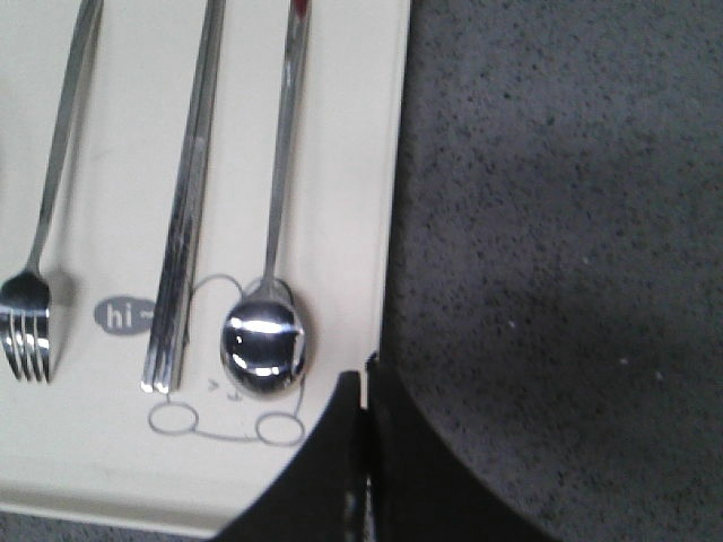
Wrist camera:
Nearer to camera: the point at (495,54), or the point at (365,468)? point at (365,468)
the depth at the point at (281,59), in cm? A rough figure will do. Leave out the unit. 26
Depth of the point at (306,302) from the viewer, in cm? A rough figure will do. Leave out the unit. 24
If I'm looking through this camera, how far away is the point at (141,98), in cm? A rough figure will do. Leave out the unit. 26
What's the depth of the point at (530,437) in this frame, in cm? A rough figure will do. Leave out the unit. 22
